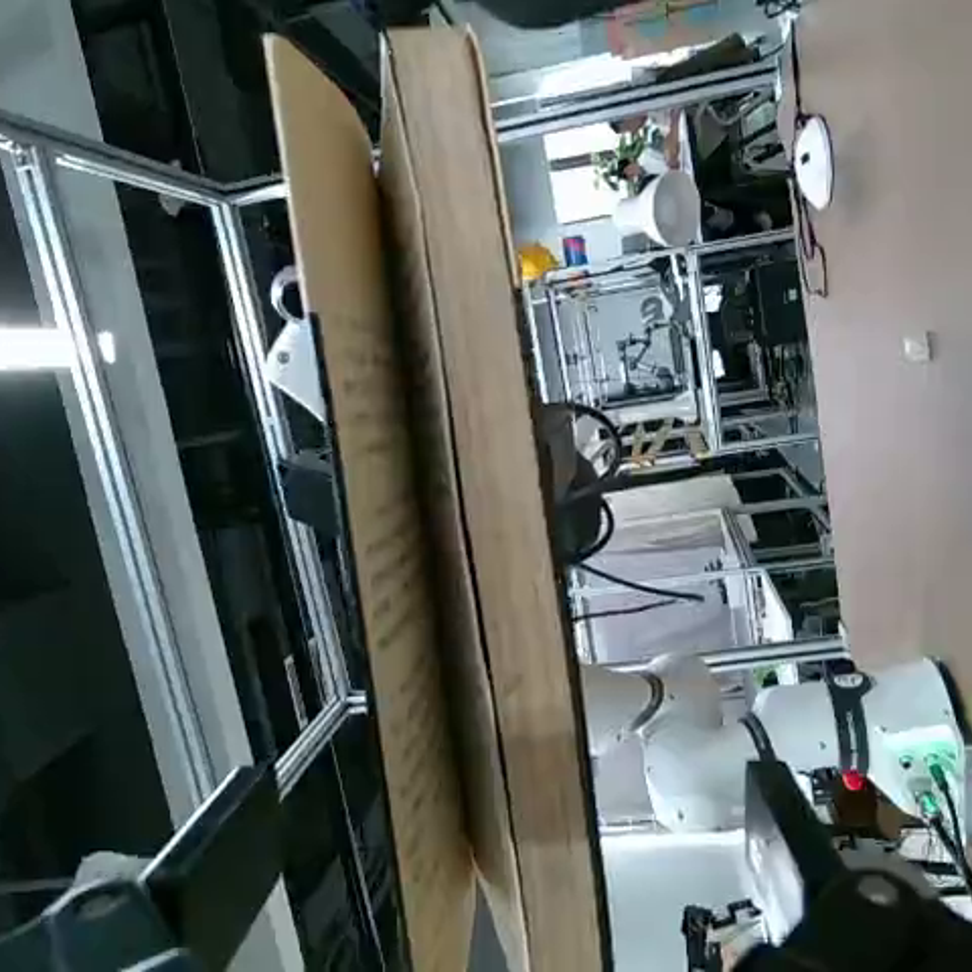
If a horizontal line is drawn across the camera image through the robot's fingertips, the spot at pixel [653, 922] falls below it.
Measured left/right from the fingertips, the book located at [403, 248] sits 3.4 centimetres left.
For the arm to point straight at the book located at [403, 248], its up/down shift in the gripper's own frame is 11.2 centimetres up.
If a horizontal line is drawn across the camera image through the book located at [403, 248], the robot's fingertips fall below it.
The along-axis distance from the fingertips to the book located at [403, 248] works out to 6.6 centimetres.
